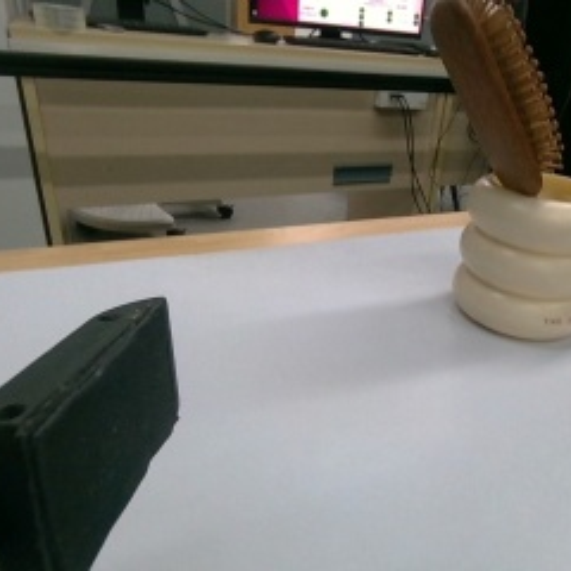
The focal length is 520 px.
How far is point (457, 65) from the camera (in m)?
0.297
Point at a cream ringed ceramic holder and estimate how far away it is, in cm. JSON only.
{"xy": [536, 239], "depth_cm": 32.3}
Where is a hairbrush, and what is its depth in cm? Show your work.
Position in the image: (479, 36)
Edges: (464, 107), (541, 74)
Span in the image = √((541 - 464)² + (107 - 74)²) = 84 px
True span ≈ 4.7 cm
Distance from the camera = focal length × true span / span in the image = 520 × 4.7 / 84 = 29.1 cm
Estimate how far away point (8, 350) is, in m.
0.296
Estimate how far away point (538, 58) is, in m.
1.446
